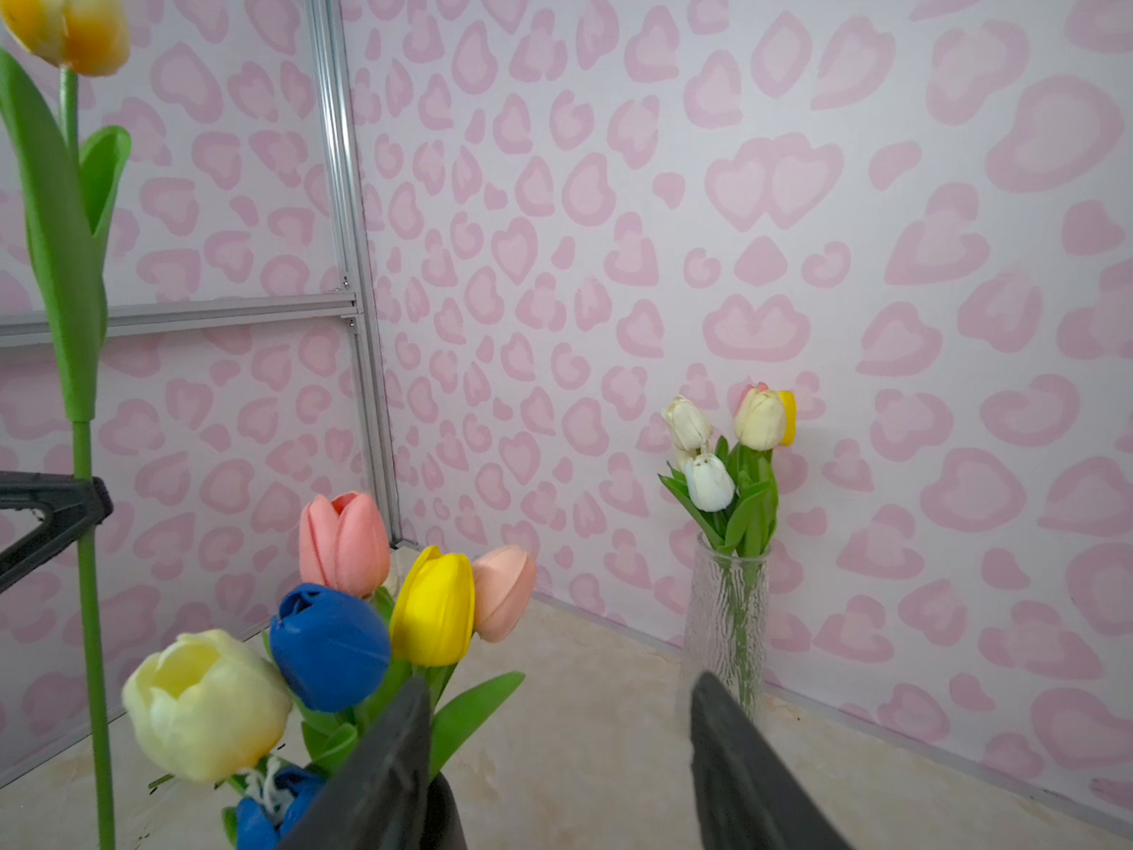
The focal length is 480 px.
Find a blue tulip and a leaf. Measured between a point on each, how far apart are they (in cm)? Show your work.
Blue tulip: pixel (328, 634), depth ≈ 15.0 cm
Leaf: pixel (65, 255), depth ≈ 15.8 cm
Difference in the image plane ≈ 14.5 cm
Depth difference = 15.8 − 15.0 = 0.8 cm
Straight-line distance = √(difference in the image plane² + depth difference²) = √(14.5² + 0.8²) = 14.5 cm
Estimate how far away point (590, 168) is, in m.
0.55
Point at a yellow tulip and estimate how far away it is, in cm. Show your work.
Pixel: (433, 611)
Opposite edges: (397, 596), (473, 620)
Apparent size = √((473 − 397)² + (620 − 596)²) = 80 px
True size ≈ 3.3 cm
Distance = focal length × true size / apparent size = 480 × 3.3 / 80 = 19.8 cm
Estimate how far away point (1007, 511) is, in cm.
41.5
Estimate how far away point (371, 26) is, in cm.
66.2
